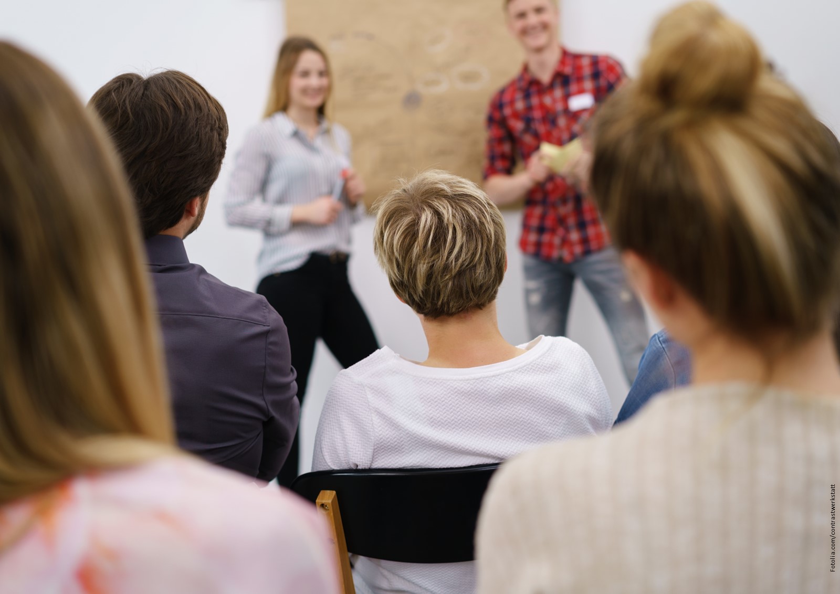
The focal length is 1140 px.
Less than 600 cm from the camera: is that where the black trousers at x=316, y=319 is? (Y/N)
Y.
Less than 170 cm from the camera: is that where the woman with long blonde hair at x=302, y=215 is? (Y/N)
N.
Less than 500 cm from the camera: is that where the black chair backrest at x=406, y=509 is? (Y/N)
Y.
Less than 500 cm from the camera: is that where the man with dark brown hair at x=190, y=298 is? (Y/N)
Y.
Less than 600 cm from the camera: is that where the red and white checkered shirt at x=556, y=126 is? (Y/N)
Y.
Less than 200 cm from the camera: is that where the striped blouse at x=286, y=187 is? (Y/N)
N.
